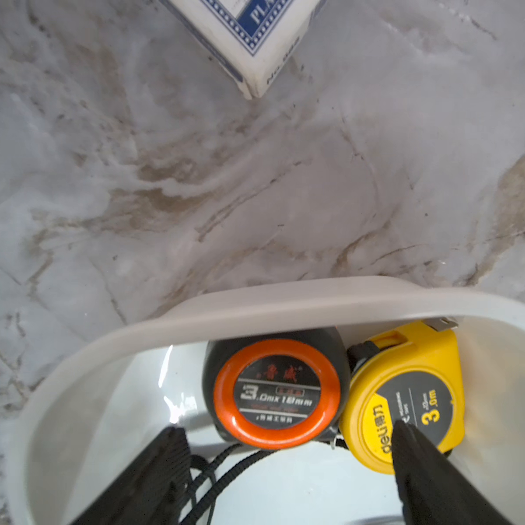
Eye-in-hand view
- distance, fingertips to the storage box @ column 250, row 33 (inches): 4.8
